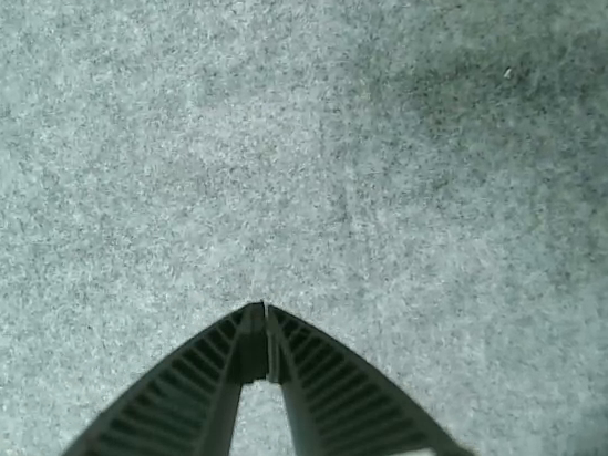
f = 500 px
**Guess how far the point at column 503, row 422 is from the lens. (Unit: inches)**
~8.9in

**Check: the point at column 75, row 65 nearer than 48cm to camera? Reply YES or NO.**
YES

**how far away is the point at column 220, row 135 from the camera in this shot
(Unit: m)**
~0.236m

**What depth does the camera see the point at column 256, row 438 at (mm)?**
~255mm

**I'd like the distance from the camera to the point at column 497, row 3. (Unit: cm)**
~20.6cm

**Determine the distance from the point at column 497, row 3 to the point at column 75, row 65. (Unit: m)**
~0.196m

